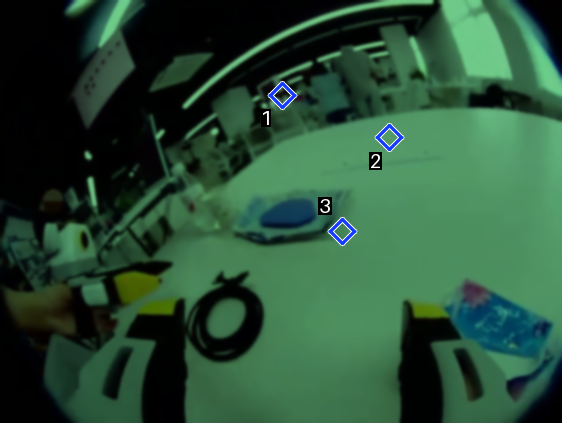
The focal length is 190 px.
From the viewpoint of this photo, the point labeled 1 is 10.0 feet away.
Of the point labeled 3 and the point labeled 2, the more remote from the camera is the point labeled 2.
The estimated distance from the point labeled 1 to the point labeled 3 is 11.5 feet.
